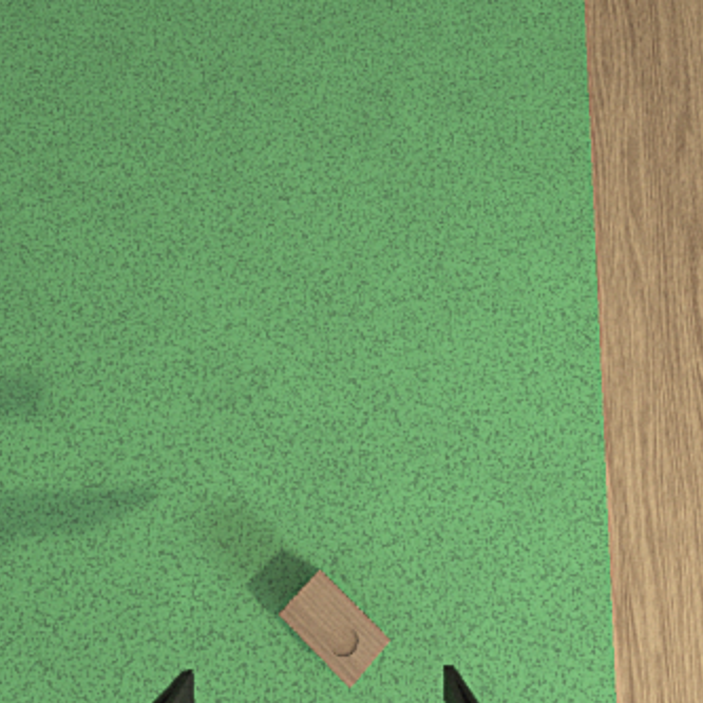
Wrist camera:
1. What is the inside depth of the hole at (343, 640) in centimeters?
0.4
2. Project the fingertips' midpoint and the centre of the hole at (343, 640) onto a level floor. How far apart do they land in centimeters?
2.5
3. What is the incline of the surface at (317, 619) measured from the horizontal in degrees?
0
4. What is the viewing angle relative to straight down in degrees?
23
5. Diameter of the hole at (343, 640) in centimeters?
2.1
